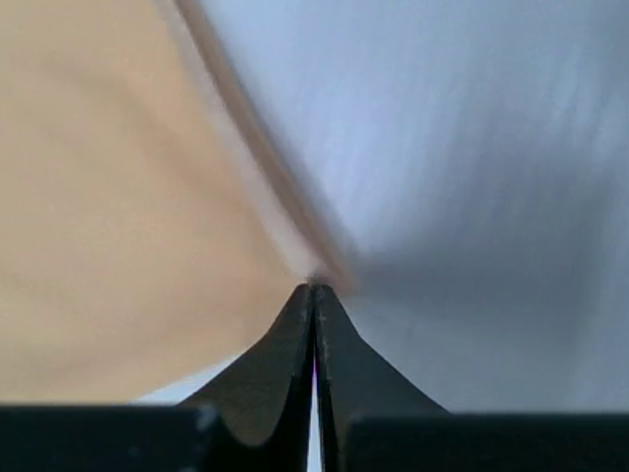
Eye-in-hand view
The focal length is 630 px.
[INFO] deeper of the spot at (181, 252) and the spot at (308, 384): spot at (181, 252)
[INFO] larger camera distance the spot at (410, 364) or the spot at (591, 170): spot at (410, 364)
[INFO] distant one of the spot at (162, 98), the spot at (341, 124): spot at (162, 98)
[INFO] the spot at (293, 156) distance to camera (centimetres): 15.2
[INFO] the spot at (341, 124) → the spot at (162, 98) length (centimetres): 5.3
